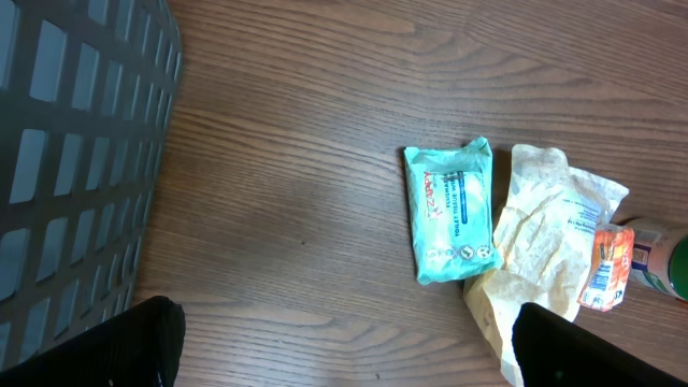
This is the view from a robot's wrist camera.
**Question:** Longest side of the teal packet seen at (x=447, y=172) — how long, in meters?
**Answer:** approx. 0.119 m

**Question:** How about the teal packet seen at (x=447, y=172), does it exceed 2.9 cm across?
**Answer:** yep

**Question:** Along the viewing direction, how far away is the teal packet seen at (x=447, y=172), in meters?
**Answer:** approx. 0.305 m

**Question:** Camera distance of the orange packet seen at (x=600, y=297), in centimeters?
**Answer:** approx. 31.3 cm

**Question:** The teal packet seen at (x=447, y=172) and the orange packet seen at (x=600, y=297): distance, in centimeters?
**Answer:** approx. 18.1 cm

